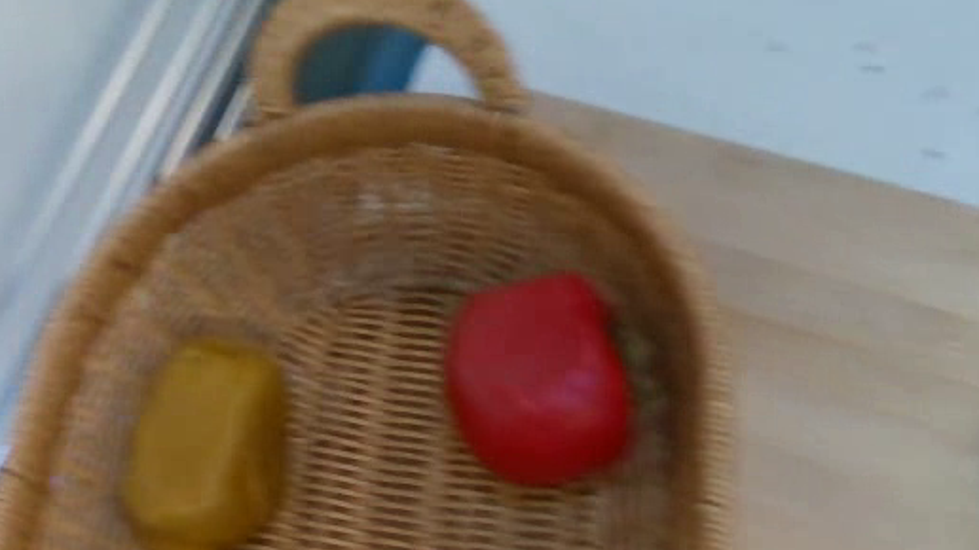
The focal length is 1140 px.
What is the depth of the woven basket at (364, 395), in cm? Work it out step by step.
Real span ≈ 26.5 cm
Opposite edges: (17, 434), (722, 355)
Apparent span = √((722 - 17)² + (434 - 355)²) = 709 px
Depth = focal length · real span / apparent span = 1140 · 26.5 / 709 = 42.6 cm
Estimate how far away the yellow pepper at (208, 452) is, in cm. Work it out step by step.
Real span ≈ 6.0 cm
Opposite edges: (133, 436), (284, 469)
Apparent span = √((284 - 133)² + (469 - 436)²) = 155 px
Depth = focal length · real span / apparent span = 1140 · 6.0 / 155 = 44.1 cm
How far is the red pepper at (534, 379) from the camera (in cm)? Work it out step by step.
Real span ≈ 7.2 cm
Opposite edges: (505, 286), (566, 480)
Apparent span = √((566 - 505)² + (480 - 286)²) = 203 px
Depth = focal length · real span / apparent span = 1140 · 7.2 / 203 = 40.4 cm
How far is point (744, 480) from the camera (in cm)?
42.5
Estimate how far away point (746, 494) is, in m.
0.423
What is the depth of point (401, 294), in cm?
49.4
